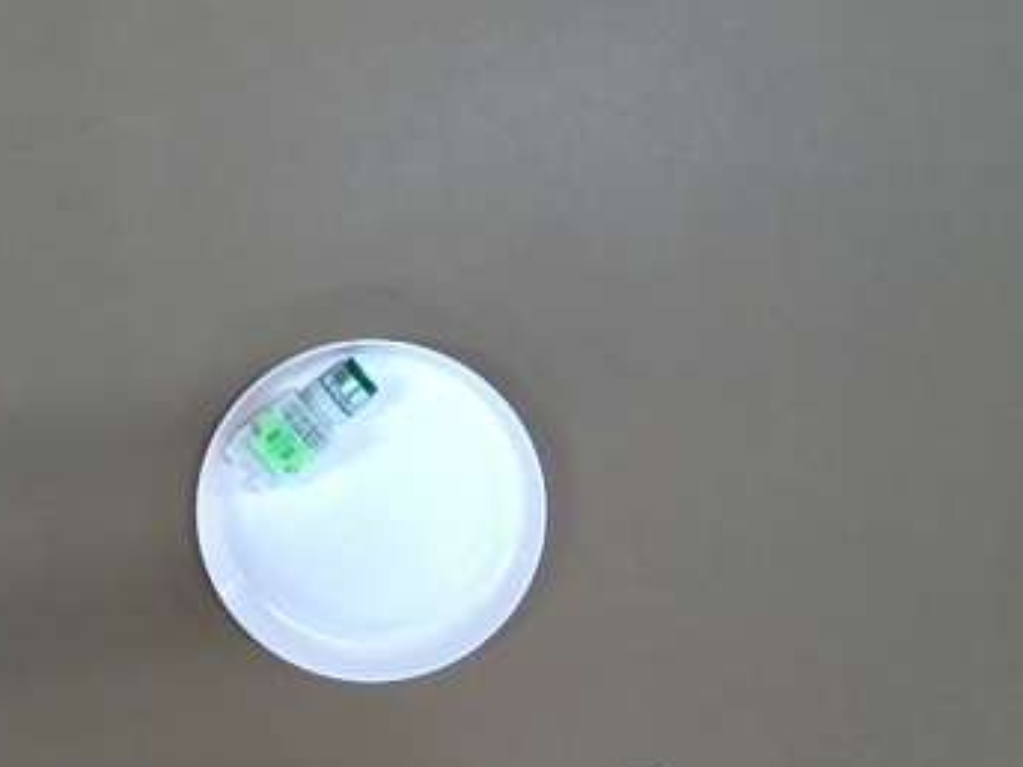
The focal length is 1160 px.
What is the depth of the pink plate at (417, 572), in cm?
61.3
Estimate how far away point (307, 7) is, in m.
0.592
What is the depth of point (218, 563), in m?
0.616
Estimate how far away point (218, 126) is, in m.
0.601
